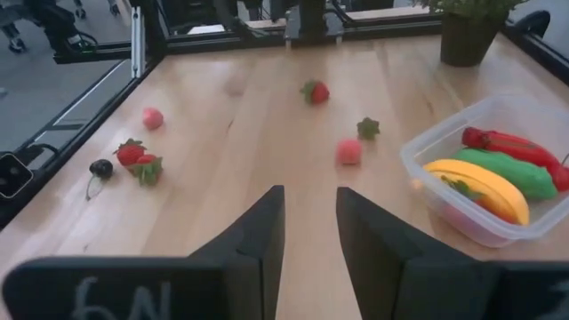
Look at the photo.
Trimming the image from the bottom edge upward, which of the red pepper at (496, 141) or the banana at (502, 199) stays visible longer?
The red pepper.
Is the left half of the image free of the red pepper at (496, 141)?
Yes.
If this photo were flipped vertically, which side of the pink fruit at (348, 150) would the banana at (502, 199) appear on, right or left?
Right.
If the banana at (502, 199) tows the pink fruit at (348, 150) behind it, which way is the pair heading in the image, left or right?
Right.
